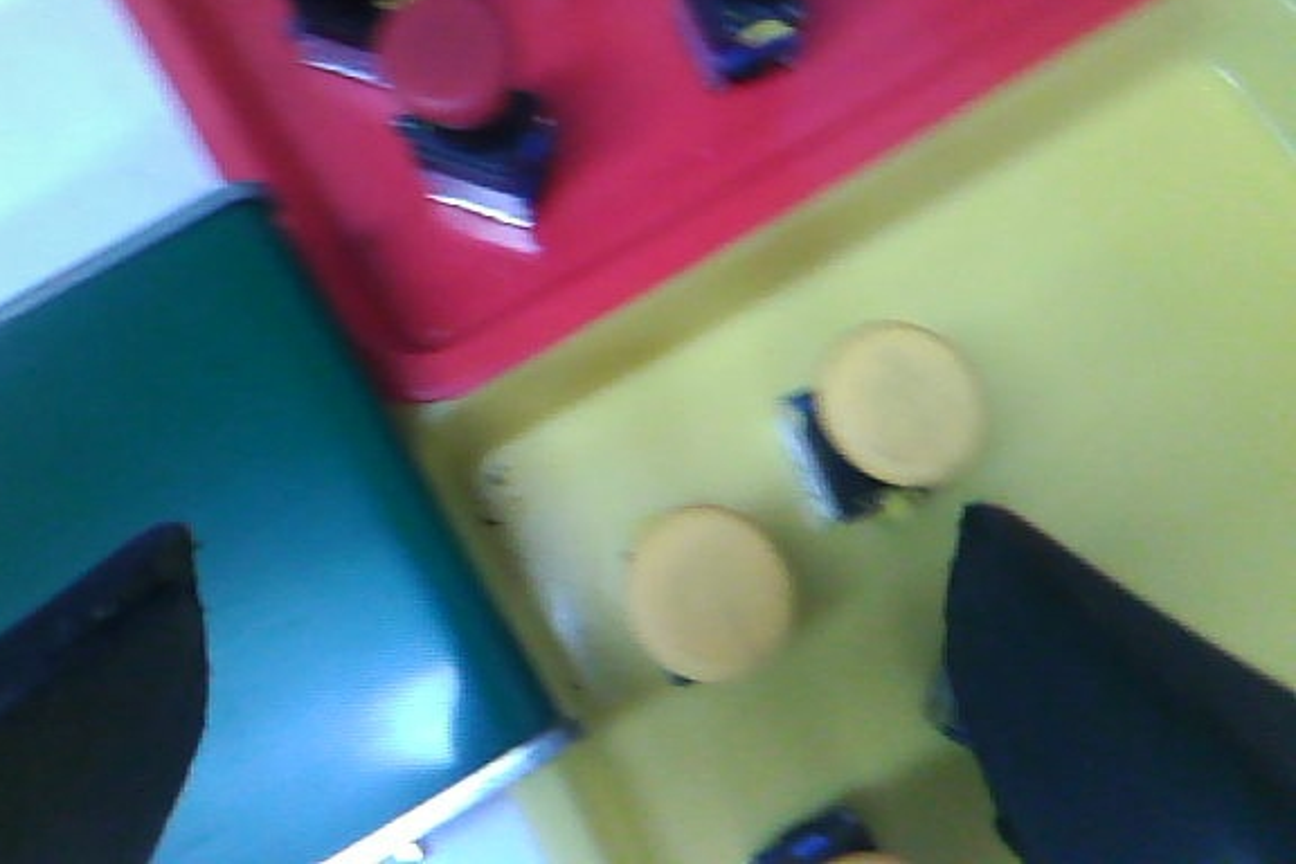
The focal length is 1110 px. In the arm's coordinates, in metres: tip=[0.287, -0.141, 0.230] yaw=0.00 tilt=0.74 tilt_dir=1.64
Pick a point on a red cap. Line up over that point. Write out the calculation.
Red cap: pixel (444, 48)
Going straight down, the gripper lands at: (648, 691)
Offset right in the image ≈ -0.044 m
Offset up in the image ≈ 0.153 m
Image right, in the arm's axes = (cos(yaw), sin(yaw)) = (cos(0.00), sin(0.00)) = (1.000, 0.000)
Image up, in the arm's axes = (-sin(yaw), cos(yaw)) = (0.000, 1.000)
Move = offset right × image right + offset up × image up = -0.044 × (1.000, 0.000) + 0.153 × (0.000, 1.000) = (-0.044, 0.153) m
Goal = tip + move = (0.287, -0.141) + (-0.044, 0.153) = (0.243, 0.012) m
Length of the move = √((-0.044)² + 0.153²) = 0.159 m
Lined up before the move (within 0.02 m)? 0.159 ≥ 0.02, so no
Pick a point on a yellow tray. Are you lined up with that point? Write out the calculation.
Yellow tray: pixel (1094, 228)
Going straight down, the gripper lands at: (648, 691)
Offset right in the image ≈ 0.144 m
Offset up in the image ≈ 0.133 m
Image right, in the arm's axes = (cos(yaw), sin(yaw)) = (cos(0.00), sin(0.00)) = (1.000, 0.000)
Image up, in the arm's axes = (-sin(yaw), cos(yaw)) = (0.000, 1.000)
Move = offset right × image right + offset up × image up = 0.144 × (1.000, 0.000) + 0.133 × (0.000, 1.000) = (0.144, 0.133) m
Goal = tip + move = (0.287, -0.141) + (0.144, 0.133) = (0.431, -0.008) m
Length of the move = √(0.144² + 0.133²) = 0.196 m
Lined up (within 0.02 m)? 0.196 ≥ 0.02, so no
